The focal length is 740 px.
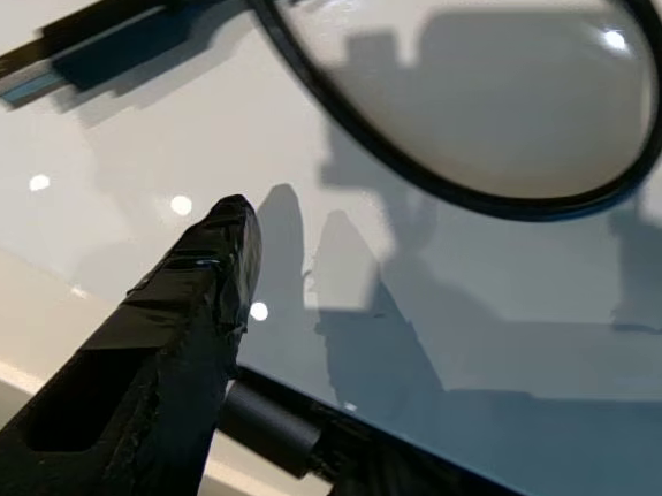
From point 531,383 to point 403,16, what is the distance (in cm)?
8.1

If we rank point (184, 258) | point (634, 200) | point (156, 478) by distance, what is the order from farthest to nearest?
point (634, 200) → point (184, 258) → point (156, 478)

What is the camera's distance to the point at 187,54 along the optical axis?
0.165m

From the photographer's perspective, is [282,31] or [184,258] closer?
[184,258]

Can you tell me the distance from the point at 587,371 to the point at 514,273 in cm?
2.6

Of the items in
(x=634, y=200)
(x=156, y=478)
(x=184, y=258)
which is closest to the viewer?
(x=156, y=478)

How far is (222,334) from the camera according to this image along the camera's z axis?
11.1cm

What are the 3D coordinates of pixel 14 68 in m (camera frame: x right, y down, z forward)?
(-0.062, -0.036, 0.163)

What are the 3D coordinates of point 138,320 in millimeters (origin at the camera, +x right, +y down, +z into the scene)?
(-23, 9, 99)

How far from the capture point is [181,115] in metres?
0.167

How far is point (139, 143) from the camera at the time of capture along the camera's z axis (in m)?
0.170

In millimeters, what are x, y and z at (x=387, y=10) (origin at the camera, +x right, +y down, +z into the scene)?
(12, -48, 152)

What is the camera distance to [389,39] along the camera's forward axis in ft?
0.500

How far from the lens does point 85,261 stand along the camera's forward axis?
0.176m

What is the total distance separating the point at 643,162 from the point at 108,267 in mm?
117

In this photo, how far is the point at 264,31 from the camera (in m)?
0.159

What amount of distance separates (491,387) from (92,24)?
0.108m

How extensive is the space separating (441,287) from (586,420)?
4.3 centimetres

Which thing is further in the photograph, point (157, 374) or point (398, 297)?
point (398, 297)

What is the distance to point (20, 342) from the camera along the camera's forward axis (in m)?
0.331

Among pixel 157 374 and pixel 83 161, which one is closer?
pixel 157 374

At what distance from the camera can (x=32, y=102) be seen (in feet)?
0.573
